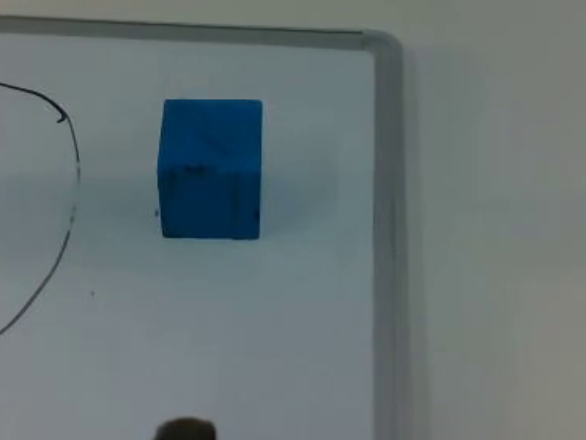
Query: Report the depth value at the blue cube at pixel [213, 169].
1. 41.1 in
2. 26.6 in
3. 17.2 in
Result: 3. 17.2 in
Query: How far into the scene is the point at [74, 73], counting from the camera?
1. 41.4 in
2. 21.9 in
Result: 2. 21.9 in
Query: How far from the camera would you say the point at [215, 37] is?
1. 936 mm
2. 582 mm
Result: 2. 582 mm
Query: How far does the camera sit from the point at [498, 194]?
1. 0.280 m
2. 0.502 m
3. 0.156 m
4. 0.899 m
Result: 2. 0.502 m
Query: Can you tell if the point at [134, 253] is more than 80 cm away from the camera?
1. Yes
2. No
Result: 2. No
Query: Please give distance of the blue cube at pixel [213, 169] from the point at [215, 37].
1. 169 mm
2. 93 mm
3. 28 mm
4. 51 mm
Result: 1. 169 mm
